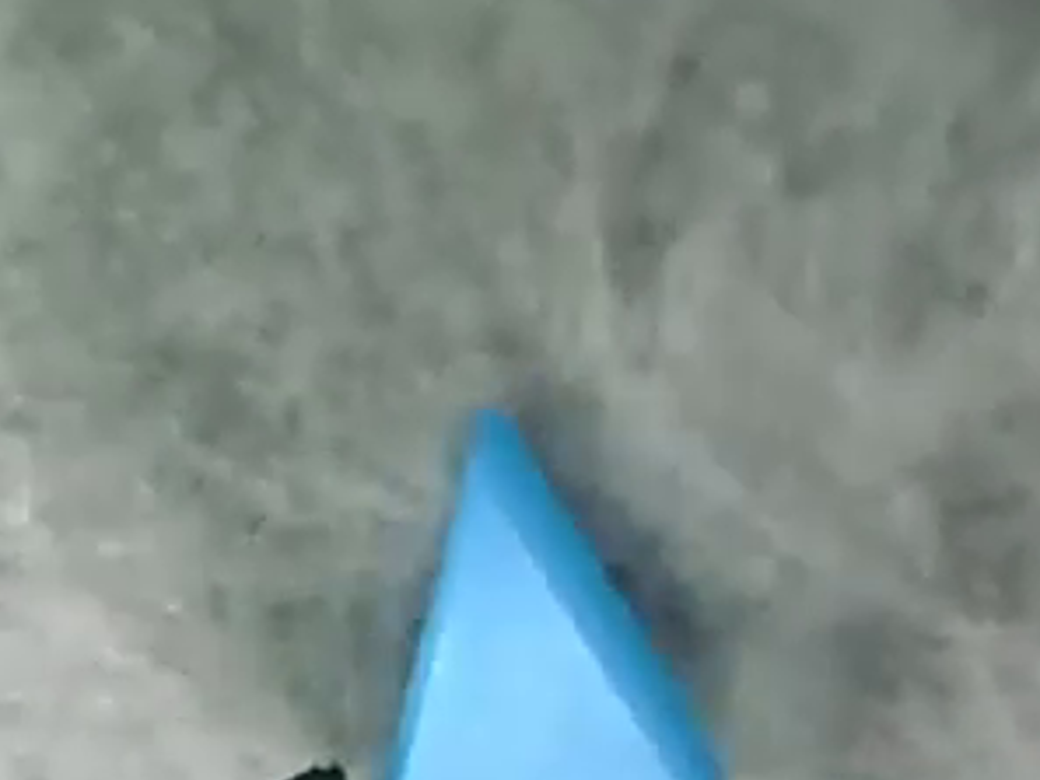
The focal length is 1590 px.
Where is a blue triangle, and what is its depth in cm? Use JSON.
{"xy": [523, 701], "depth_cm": 11.4}
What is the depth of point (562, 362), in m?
0.108
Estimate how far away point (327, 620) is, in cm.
11.9
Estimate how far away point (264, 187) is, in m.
0.102
